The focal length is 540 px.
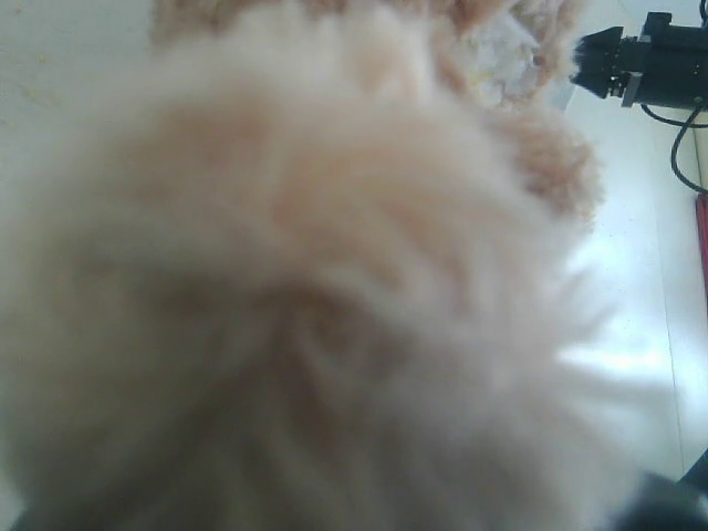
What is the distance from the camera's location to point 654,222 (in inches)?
32.39

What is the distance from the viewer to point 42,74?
197mm

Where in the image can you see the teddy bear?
(300, 309)

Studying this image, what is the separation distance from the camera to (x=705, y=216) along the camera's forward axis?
3.625 feet
